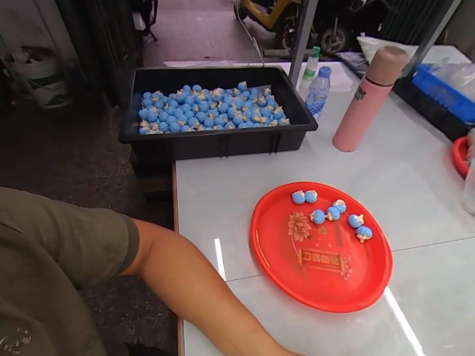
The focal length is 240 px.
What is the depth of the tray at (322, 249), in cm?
47.1
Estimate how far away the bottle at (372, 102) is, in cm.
58.0
